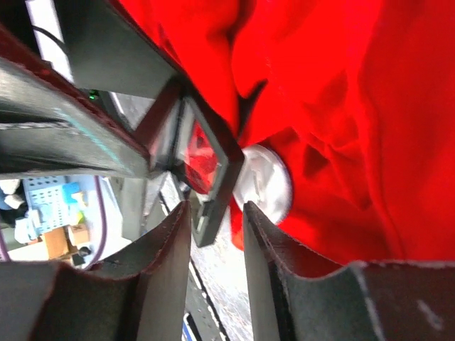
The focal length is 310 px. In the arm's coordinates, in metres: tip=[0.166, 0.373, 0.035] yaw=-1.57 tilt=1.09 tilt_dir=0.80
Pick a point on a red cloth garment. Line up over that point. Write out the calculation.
Red cloth garment: at (387, 117)
Spot straight below the gripper: (219, 205)
Offset right in the image ≈ 0.075 m
Offset up in the image ≈ 0.045 m
Image right, in the arm's axes = (cos(yaw), sin(yaw)) = (cos(-1.57), sin(-1.57)) = (0.001, -1.000)
Image up, in the arm's axes = (-sin(yaw), cos(yaw)) = (1.000, 0.001)
Move = offset right × image right + offset up × image up = 0.075 × (0.001, -1.000) + 0.045 × (1.000, 0.001) = (0.045, -0.075) m
Goal = tip + move = (0.166, 0.373) + (0.045, -0.075) = (0.211, 0.298) m
Distance to move = √(0.045² + (-0.075)²) = 0.087 m
Lined up before the move (within 0.02 m)? 0.087 ≥ 0.02, so no
